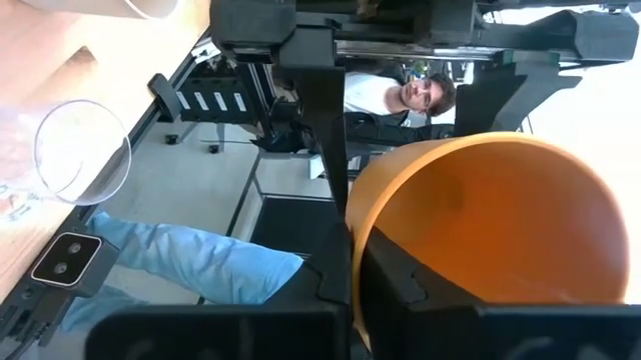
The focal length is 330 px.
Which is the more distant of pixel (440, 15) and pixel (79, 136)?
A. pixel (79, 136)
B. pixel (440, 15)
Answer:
A
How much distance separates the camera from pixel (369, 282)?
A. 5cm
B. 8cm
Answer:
B
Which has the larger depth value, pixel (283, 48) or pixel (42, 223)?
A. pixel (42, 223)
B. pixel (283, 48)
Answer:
A
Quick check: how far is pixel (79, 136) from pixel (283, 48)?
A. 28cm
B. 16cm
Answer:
A
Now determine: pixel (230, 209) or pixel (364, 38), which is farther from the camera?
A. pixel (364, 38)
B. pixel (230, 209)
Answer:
B
